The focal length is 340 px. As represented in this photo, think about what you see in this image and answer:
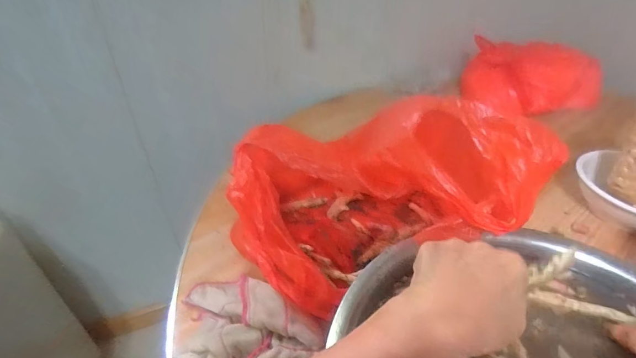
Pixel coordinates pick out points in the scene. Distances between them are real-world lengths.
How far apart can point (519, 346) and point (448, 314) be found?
5.80 inches

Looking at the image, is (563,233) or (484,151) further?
(563,233)

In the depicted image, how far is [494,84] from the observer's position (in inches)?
35.48

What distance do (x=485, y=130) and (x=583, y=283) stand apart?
0.194 metres

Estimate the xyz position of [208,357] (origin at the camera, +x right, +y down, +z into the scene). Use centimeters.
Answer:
(-11.9, 19.4, 37.3)

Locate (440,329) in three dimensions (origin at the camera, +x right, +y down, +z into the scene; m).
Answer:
(0.078, 0.096, 0.219)

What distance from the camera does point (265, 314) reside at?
15.73 inches

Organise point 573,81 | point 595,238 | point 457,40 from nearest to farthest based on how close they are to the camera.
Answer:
point 595,238 < point 573,81 < point 457,40

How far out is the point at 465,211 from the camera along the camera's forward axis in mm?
373

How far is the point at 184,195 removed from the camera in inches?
49.74

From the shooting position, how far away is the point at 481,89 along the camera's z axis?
910 mm

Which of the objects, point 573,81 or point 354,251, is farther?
point 573,81

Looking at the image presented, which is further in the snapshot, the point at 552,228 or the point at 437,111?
the point at 552,228

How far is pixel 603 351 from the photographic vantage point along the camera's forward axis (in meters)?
0.311

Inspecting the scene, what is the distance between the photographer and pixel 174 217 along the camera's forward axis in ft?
4.224

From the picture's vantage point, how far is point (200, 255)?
51.1 centimetres

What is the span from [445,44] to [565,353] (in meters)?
0.957

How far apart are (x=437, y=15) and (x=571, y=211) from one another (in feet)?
2.331

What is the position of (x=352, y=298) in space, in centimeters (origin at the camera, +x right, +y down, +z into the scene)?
(3.4, 11.7, 33.5)

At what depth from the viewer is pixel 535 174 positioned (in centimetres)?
32.6

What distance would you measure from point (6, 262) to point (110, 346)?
57.1cm

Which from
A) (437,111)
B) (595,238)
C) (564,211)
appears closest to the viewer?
(437,111)

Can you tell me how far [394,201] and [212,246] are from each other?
1.025 ft
